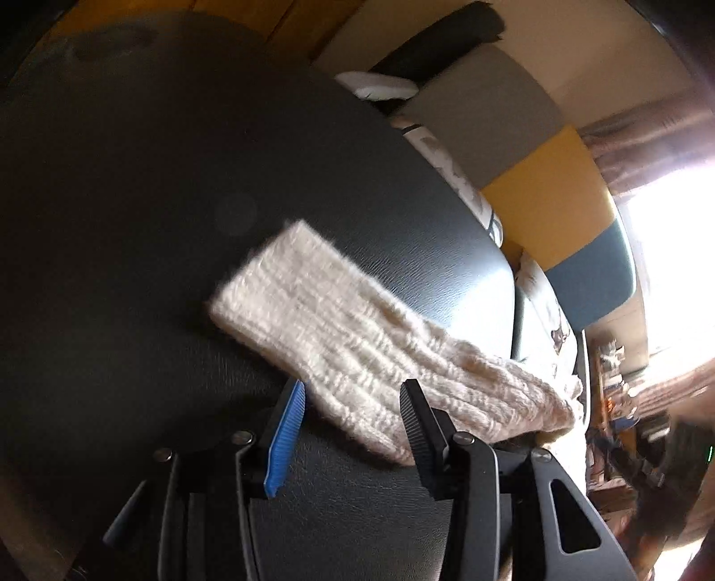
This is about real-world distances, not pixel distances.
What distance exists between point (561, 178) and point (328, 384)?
0.976m

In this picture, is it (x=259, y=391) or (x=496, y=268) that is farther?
(x=496, y=268)

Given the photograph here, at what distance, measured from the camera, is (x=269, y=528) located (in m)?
0.107

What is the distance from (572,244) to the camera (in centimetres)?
73.3

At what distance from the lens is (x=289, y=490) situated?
0.121 m

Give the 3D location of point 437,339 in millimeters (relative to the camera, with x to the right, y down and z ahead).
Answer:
(60, 18, 193)

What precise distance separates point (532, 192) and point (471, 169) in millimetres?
217

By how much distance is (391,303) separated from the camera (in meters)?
0.181

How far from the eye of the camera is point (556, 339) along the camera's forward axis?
2.489 feet

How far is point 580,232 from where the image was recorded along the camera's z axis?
27.52 inches

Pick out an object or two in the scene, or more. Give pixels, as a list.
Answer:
- shelf clutter (612,393)

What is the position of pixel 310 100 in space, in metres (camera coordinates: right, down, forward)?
(-0.048, -0.240, 0.242)

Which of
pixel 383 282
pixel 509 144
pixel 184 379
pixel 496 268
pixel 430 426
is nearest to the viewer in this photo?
pixel 430 426

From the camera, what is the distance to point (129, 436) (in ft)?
0.276

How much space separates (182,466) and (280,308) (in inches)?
3.73

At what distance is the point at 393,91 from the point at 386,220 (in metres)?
0.575

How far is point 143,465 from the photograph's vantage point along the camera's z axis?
0.273 ft

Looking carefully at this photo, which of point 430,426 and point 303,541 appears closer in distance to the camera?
point 430,426
